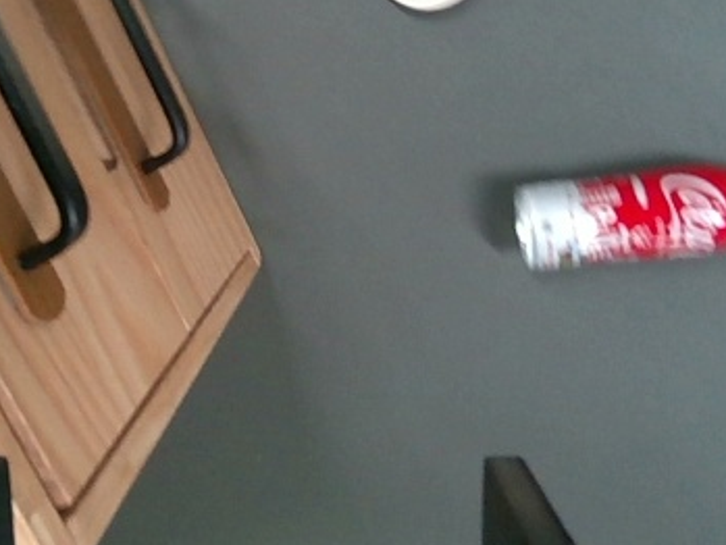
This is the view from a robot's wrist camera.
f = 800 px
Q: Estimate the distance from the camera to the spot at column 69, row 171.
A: 272 mm
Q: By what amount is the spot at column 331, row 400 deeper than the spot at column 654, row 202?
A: 96 mm
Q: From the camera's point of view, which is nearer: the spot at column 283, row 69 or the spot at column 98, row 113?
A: The spot at column 98, row 113
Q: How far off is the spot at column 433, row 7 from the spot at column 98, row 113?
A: 227 mm
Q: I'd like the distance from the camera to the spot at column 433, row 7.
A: 498 mm
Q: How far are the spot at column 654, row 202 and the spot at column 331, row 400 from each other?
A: 260 mm
